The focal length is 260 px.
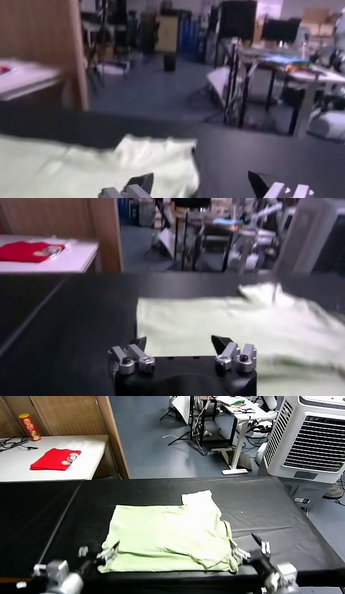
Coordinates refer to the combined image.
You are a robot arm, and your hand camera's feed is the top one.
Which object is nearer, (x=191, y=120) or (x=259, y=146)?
(x=259, y=146)

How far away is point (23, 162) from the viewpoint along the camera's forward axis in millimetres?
475

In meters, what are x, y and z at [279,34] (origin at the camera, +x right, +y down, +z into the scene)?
(1.573, -0.947, 3.693)

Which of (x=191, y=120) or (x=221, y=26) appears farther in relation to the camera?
(x=191, y=120)

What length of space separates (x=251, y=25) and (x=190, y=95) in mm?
1841

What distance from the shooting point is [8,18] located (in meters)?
1.533

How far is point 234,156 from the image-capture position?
1.732ft

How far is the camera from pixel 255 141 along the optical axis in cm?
59.9

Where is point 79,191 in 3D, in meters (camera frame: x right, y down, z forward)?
(-0.146, 0.146, 0.401)

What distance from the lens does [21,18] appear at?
1.536 metres

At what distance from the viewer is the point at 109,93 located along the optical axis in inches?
143.70

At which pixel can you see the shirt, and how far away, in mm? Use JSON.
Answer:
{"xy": [34, 180], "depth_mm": 422}

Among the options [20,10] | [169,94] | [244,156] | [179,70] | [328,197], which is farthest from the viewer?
[179,70]

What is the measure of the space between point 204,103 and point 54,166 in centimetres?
305.3

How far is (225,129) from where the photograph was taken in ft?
2.151

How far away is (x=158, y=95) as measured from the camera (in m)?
3.708

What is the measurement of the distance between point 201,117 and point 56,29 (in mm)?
1838

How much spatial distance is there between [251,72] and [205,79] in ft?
8.959
